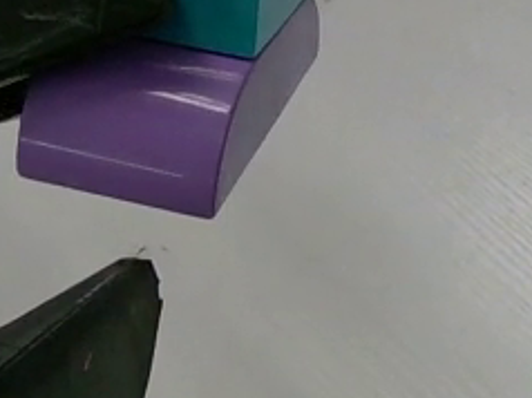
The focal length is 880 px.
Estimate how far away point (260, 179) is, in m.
0.469
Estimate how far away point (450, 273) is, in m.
0.407
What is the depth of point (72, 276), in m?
0.483
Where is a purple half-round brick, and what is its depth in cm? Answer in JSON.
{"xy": [150, 124], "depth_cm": 12.7}
